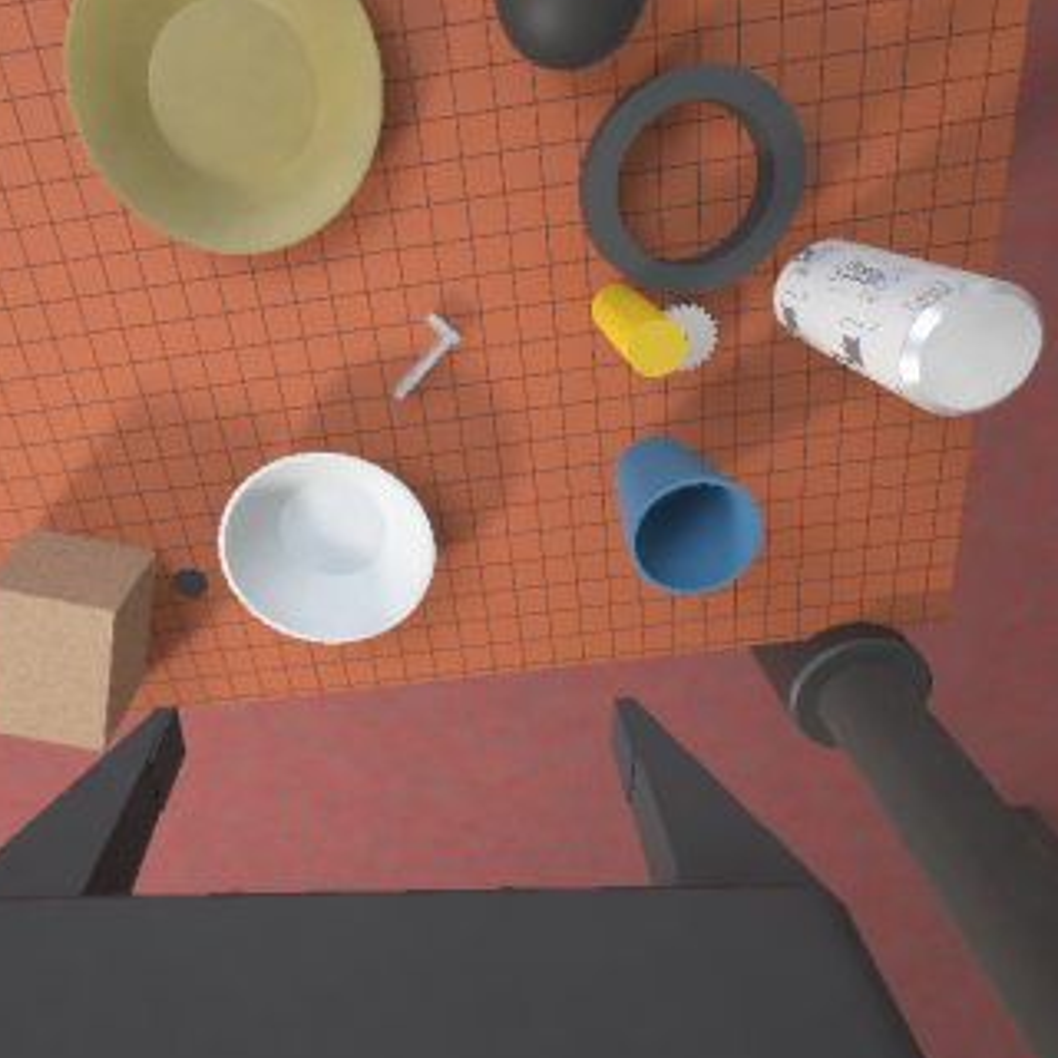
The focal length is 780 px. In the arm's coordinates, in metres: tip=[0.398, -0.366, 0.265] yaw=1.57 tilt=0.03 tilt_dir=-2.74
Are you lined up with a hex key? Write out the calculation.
Hex key: pixel (431, 355)
Spot straight below the gripper: (426, 343)
Error right in the image ≈ 0.003 m
Error up in the image ≈ -0.005 m
Image right, in the arm's axes = (cos(yaw), sin(yaw)) = (cos(1.57), sin(1.57)) = (0.001, 1.000)
Image up, in the arm's axes = (-sin(yaw), cos(yaw)) = (-1.000, 0.001)
Move = error right · image right + error up · image up = 0.003 · (0.001, 1.000) + (-0.005) · (-1.000, 0.001) = (0.005, 0.003) m
Target = tip + move = (0.398, -0.366) + (0.005, 0.003) = (0.403, -0.363) m
Length of the move = √(0.005² + 0.003²) = 0.006 m
Lined up (within 0.02 m)? 0.006 < 0.02, so yes
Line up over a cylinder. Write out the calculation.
Cylinder: pixel (639, 332)
Spot straight below the gripper: (426, 343)
Error right in the image ≈ 0.095 m
Error up in the image ≈ 0.024 m
Image right, in the arm's axes = (cos(yaw), sin(yaw)) = (cos(1.57), sin(1.57)) = (0.001, 1.000)
Image up, in the arm's axes = (-sin(yaw), cos(yaw)) = (-1.000, 0.001)
Move = error right · image right + error up · image up = 0.095 · (0.001, 1.000) + 0.024 · (-1.000, 0.001) = (-0.024, 0.095) m
Target = tip + move = (0.398, -0.366) + (-0.024, 0.095) = (0.374, -0.271) m
Length of the move = √((-0.024)² + 0.095²) = 0.098 m
Lined up to begin with (within 0.02 m)? 0.098 ≥ 0.02, so no
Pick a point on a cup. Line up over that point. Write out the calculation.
Cup: pixel (686, 520)
Spot straight below the gripper: (426, 343)
Error right in the image ≈ 0.145 m
Error up in the image ≈ -0.100 m
Image right, in the arm's axes = (cos(yaw), sin(yaw)) = (cos(1.57), sin(1.57)) = (0.001, 1.000)
Image up, in the arm's axes = (-sin(yaw), cos(yaw)) = (-1.000, 0.001)
Move = error right · image right + error up · image up = 0.145 · (0.001, 1.000) + (-0.100) · (-1.000, 0.001) = (0.100, 0.145) m
Target = tip + move = (0.398, -0.366) + (0.100, 0.145) = (0.498, -0.221) m
Length of the move = √(0.100² + 0.145²) = 0.176 m
Lined up to begin with (within 0.02 m)? 0.176 ≥ 0.02, so no
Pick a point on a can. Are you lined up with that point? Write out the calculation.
Can: pixel (914, 325)
Spot straight below the gripper: (426, 343)
Error right in the image ≈ 0.189 m
Error up in the image ≈ 0.034 m
Image right, in the arm's axes = (cos(yaw), sin(yaw)) = (cos(1.57), sin(1.57)) = (0.001, 1.000)
Image up, in the arm's axes = (-sin(yaw), cos(yaw)) = (-1.000, 0.001)
Move = error right · image right + error up · image up = 0.189 · (0.001, 1.000) + 0.034 · (-1.000, 0.001) = (-0.034, 0.189) m
Target = tip + move = (0.398, -0.366) + (-0.034, 0.189) = (0.364, -0.177) m
Length of the move = √((-0.034)² + 0.189²) = 0.192 m
Lined up (within 0.02 m)? 0.192 ≥ 0.02, so no
